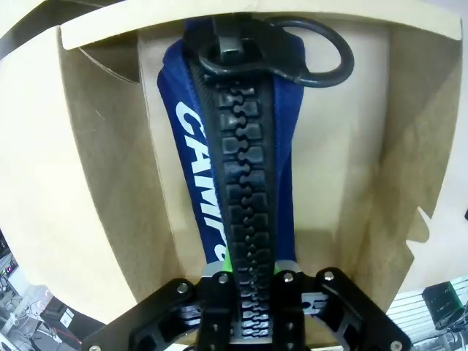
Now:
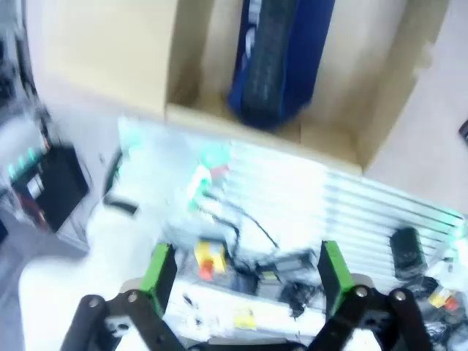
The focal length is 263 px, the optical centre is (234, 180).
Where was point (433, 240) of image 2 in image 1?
[466, 273]
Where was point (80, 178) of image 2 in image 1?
hidden
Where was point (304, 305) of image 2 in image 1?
out of view
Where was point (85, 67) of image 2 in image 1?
[73, 294]
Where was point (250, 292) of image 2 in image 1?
out of view
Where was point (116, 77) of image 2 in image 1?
[105, 310]
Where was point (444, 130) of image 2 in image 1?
[448, 225]
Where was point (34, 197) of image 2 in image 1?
[68, 328]
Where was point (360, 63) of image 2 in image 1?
[343, 215]
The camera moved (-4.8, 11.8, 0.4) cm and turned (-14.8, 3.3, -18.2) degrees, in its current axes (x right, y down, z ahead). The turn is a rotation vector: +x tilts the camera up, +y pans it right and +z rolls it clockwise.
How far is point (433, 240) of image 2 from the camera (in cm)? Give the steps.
In image 1: (466, 273)
Lens distortion: too large to triangulate
Estimated depth ≈ 52.6 cm
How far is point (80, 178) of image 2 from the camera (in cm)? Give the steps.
In image 1: hidden, so can't triangulate
Estimated depth ≈ 187.7 cm
